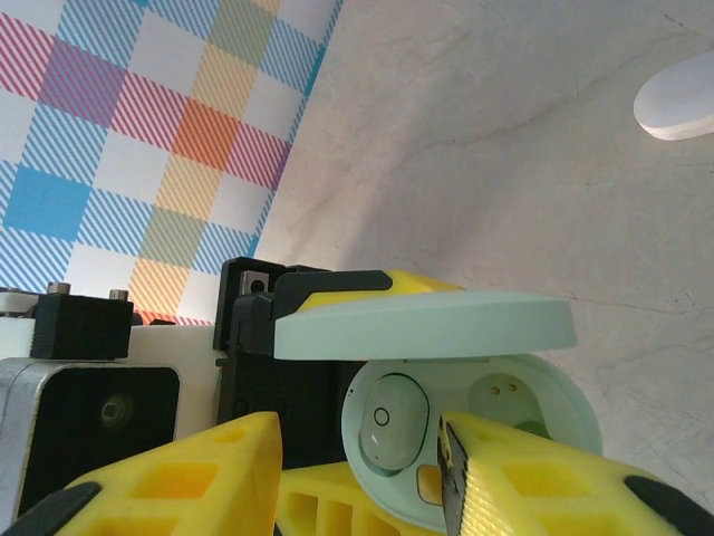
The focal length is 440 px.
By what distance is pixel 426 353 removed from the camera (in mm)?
65

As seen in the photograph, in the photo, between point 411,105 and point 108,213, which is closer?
point 411,105

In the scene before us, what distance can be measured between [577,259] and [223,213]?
1.940ft

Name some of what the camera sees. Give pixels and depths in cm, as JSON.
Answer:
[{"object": "mint-green charging case", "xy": [452, 386], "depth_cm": 9.7}]

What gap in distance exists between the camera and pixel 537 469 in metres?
0.070

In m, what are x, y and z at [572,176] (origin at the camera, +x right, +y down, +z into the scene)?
(0.159, -0.067, 0.314)

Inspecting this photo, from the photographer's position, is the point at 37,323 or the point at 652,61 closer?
the point at 37,323

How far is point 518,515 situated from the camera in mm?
55

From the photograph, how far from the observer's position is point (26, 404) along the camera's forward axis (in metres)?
0.091

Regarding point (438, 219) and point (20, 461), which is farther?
point (438, 219)

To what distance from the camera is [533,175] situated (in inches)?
13.38

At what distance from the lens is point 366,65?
585 mm

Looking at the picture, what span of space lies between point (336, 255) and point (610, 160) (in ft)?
1.032

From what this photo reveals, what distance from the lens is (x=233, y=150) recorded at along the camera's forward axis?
28.63 inches

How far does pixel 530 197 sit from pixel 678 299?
0.127 m

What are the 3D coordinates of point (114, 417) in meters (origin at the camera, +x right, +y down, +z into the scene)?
(-0.058, 0.036, 0.106)

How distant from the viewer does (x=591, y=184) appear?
0.301 meters

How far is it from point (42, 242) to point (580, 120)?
68.8 cm
